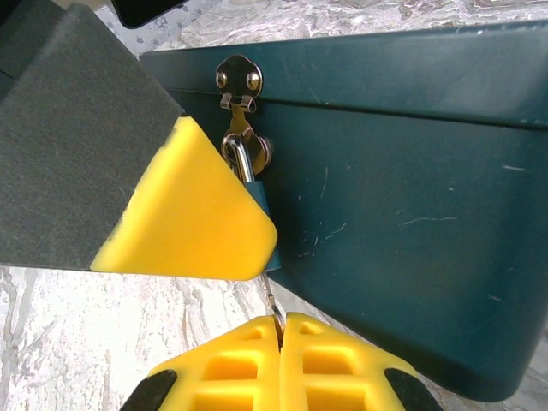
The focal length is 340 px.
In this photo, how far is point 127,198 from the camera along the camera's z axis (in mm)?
62

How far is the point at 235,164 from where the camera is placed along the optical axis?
10.0 cm

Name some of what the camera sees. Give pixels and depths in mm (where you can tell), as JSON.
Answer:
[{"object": "key", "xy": [271, 301]}, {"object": "dark-teal box", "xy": [411, 171]}, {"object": "padlock", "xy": [257, 190]}, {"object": "hasp", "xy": [238, 81], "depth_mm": 96}]

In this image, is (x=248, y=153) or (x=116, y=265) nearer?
(x=116, y=265)

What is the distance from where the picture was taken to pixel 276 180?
99 mm

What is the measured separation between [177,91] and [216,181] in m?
0.073

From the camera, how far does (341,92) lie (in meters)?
0.075

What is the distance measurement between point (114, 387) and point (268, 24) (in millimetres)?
476

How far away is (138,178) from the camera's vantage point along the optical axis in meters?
0.063

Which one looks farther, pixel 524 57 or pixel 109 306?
pixel 109 306

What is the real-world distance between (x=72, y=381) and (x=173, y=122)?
0.746 feet

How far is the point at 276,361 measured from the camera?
0.219 feet

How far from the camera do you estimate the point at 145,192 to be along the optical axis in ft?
0.204

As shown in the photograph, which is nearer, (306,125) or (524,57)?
(524,57)

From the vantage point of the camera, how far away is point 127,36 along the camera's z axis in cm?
62.6

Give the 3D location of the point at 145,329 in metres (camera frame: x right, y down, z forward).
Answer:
(-0.085, 0.082, 0.220)

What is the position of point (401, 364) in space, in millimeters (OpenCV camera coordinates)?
(24, 31, 64)

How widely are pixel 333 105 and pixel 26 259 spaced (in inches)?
2.67
